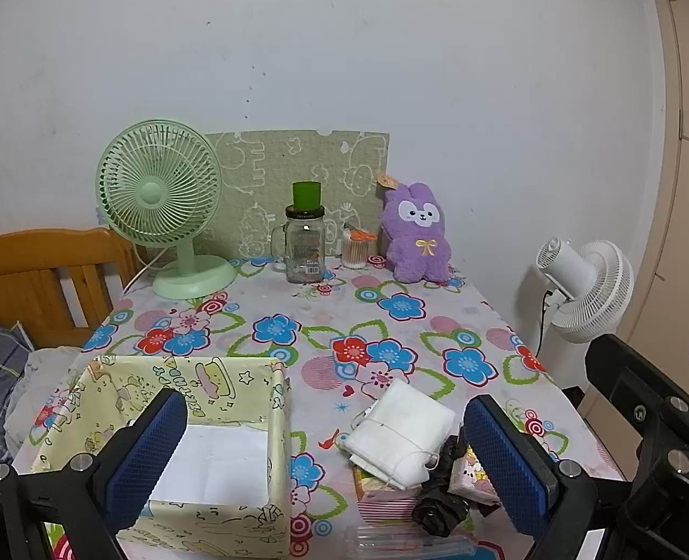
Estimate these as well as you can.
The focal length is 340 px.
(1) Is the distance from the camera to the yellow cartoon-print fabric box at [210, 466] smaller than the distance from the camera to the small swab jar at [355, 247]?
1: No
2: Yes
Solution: 2: Yes
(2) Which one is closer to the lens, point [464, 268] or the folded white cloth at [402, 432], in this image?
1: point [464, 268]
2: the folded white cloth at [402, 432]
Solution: 2: the folded white cloth at [402, 432]
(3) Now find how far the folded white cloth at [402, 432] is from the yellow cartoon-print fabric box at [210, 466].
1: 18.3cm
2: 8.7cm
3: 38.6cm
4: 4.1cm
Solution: 1: 18.3cm
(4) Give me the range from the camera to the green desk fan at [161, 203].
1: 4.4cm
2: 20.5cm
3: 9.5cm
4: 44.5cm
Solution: 4: 44.5cm
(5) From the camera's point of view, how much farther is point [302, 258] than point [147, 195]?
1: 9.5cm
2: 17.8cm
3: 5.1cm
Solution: 2: 17.8cm
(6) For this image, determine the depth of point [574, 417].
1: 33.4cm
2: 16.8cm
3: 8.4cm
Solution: 1: 33.4cm
